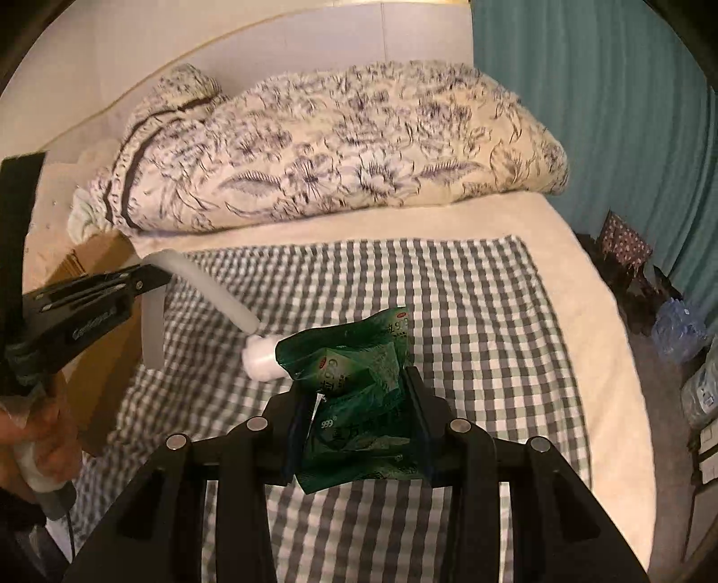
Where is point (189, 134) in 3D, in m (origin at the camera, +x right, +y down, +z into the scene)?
(-0.382, -0.376, 0.453)

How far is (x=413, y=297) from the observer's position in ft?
1.018

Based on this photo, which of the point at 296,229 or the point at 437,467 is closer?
the point at 437,467

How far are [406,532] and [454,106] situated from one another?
643mm

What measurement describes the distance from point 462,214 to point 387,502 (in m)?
0.428

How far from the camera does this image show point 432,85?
44.9 cm

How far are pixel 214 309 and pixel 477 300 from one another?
1.126ft

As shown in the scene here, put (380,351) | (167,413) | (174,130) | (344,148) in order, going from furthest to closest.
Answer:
(174,130)
(344,148)
(167,413)
(380,351)

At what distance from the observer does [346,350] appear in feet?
0.352

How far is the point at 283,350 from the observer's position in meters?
0.106

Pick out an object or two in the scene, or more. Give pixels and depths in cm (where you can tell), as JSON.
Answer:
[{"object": "small white roll", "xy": [261, 359], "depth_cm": 25.2}, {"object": "box", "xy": [102, 255]}, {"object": "floor", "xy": [661, 396]}, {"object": "tube", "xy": [216, 287]}]

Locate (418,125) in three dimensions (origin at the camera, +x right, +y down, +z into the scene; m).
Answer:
(0.108, -0.317, 0.420)

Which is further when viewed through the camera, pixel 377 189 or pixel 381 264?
pixel 377 189

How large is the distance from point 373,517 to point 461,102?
0.657 metres

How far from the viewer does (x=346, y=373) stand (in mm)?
101

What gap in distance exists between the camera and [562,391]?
195mm

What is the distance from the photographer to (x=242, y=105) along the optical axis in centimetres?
48.8

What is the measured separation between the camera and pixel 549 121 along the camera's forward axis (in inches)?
31.21
